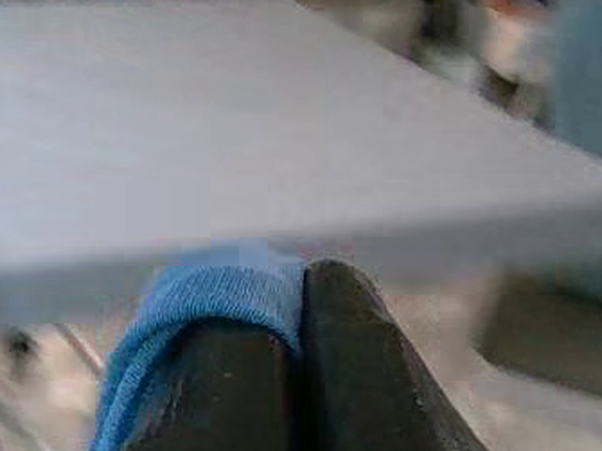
what depth is the spot at pixel (597, 356) at
(Unit: cm)

86.6

am i right that the spot at pixel (554, 396) is further from camera than the spot at pixel (29, 184)
Write 1 for yes and 0 for no.

1

How far does the camera sit from the spot at pixel (575, 342) in cm?

88.5

please estimate depth for the spot at pixel (142, 38)
(Unit: cm)

82.5

I'd like the distance from the camera to the spot at pixel (514, 358). (Unit: cm)

84.4

Report the depth value at the spot at pixel (500, 209). (Unit: cm)

41.7

Distance, the spot at pixel (514, 358) to the spot at pixel (29, 184) in cm?

61.0

What's the straight distance from the spot at pixel (500, 209) over to the spot at pixel (554, 396) in cm?

46.9

